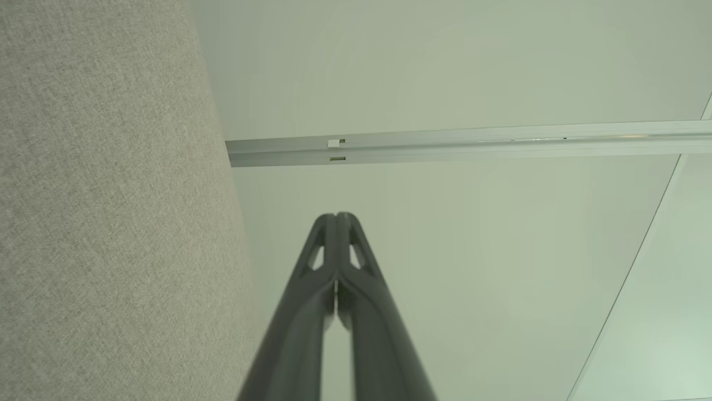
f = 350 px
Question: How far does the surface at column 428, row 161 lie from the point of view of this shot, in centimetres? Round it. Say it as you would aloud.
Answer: seventy-three centimetres

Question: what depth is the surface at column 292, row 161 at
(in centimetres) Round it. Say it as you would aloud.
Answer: seventy-five centimetres

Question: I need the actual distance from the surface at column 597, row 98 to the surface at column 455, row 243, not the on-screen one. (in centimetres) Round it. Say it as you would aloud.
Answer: thirty-nine centimetres

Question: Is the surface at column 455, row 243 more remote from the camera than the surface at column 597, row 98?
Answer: yep

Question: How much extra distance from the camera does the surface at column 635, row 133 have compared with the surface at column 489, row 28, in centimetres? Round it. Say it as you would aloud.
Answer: nine centimetres

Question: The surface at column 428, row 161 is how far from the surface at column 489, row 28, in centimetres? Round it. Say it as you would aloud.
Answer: twenty-six centimetres

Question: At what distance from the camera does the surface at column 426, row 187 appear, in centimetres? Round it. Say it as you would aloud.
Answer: seventy-seven centimetres

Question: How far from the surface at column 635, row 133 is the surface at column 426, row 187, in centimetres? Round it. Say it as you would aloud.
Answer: forty centimetres

